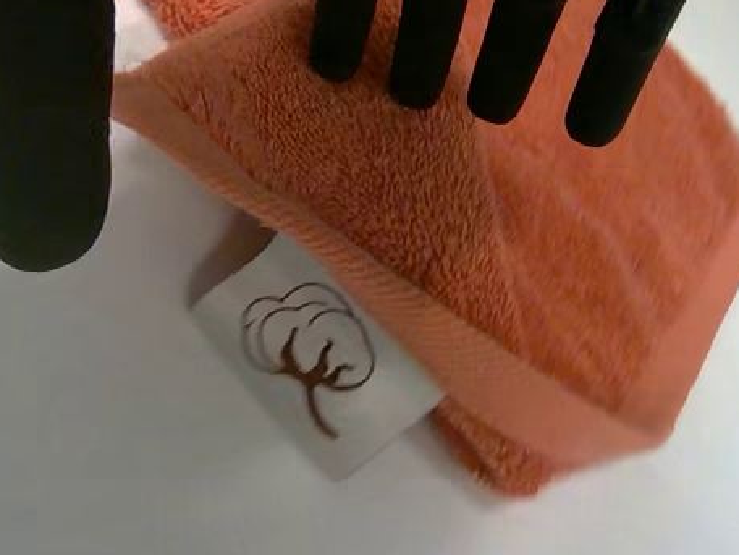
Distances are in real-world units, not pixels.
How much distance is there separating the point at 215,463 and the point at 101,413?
3.5 centimetres

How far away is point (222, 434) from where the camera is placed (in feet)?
0.615

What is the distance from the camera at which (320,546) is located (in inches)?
7.17

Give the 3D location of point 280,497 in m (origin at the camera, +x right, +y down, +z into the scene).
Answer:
(-0.026, 0.063, 0.185)

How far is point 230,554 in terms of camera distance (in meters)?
0.174

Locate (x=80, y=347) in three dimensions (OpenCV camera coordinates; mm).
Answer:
(-84, 20, 181)

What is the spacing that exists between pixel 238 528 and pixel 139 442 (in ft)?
0.119

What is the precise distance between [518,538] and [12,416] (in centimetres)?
15.0

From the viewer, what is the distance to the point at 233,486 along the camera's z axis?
0.602 feet

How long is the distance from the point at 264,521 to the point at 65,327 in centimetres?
7.9

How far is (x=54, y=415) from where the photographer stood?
172mm

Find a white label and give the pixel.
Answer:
[312, 361]

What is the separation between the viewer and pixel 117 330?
186mm

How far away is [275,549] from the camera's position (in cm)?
18.0

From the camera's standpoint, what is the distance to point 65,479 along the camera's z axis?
6.63 inches
